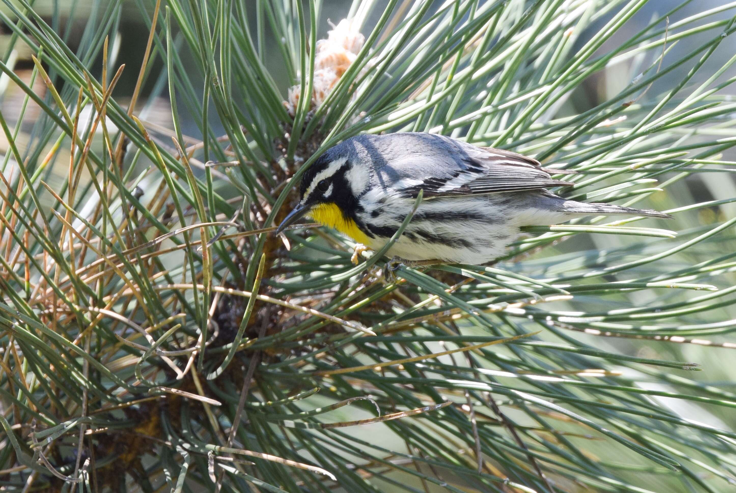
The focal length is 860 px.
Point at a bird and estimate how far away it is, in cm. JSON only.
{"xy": [447, 205], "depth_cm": 26.4}
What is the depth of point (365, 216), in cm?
26.1
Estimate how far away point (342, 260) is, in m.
0.238
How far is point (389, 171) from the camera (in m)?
0.268
